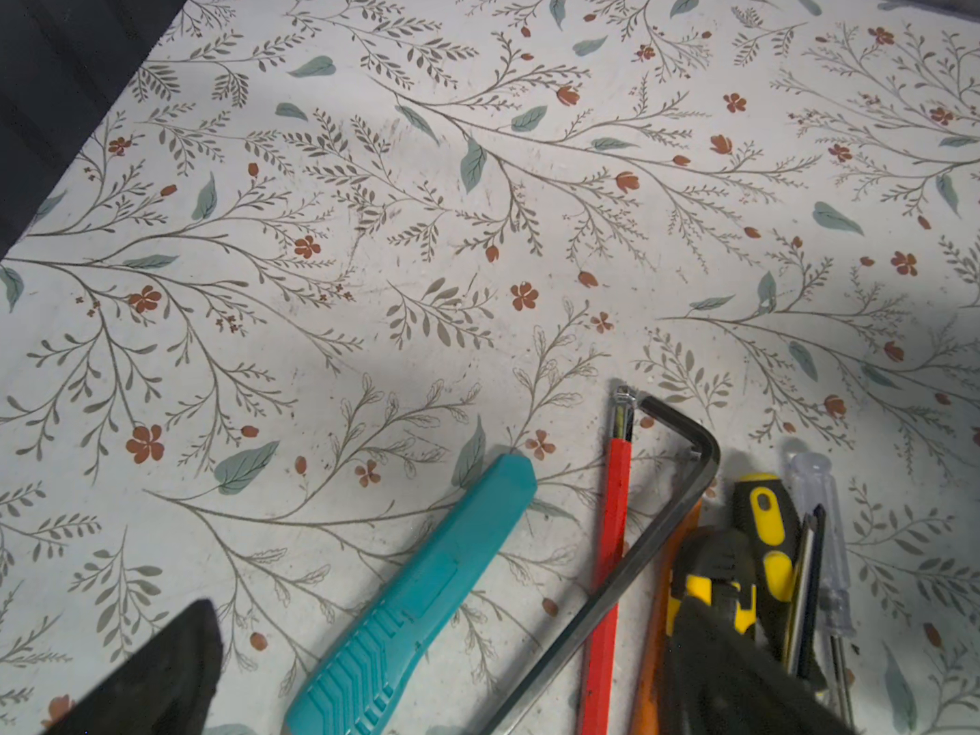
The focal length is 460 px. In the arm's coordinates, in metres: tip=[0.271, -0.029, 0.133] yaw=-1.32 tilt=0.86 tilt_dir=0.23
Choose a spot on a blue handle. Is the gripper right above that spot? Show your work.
Blue handle: pixel (345, 702)
Spot straight below the gripper: (433, 599)
Gap right in the image ≈ -0.035 m
Gap up in the image ≈ -0.034 m
Image right, in the arm's axes = (cos(yaw), sin(yaw)) = (cos(-1.32), sin(-1.32)) = (0.248, -0.969)
Image up, in the arm's axes = (-sin(yaw), cos(yaw)) = (0.969, 0.248)
Move = gap right × image right + gap up × image up = -0.035 × (0.248, -0.969) + (-0.034) × (0.969, 0.248) = (-0.042, 0.025) m
Target = tip + move = (0.271, -0.029) + (-0.042, 0.025) = (0.229, -0.004) m
Length of the move = √((-0.042)² + 0.025²) = 0.049 m
Lined up (within 0.02 m)? 0.049 ≥ 0.02, so no
